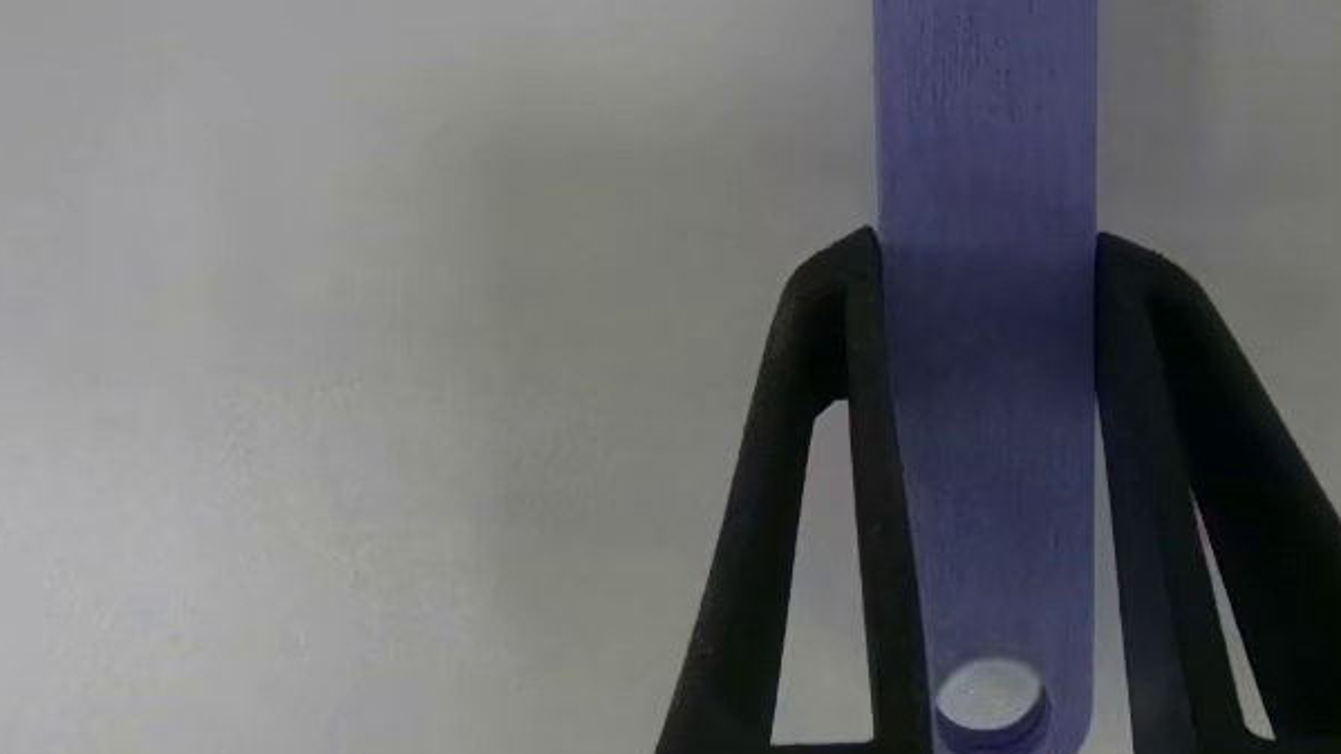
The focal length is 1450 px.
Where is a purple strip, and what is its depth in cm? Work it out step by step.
Location: (983, 68)
Endpoints: (885, 275), (1093, 275)
Size in pixels = 1093 - 885 = 208 px
Real size ≈ 1.7 cm
Distance from the camera = focal length · real size / size in pixels = 1450 · 1.7 / 208 = 11.9 cm
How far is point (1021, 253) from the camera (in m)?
0.118
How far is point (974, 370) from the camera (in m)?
0.120
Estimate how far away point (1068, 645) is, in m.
0.126
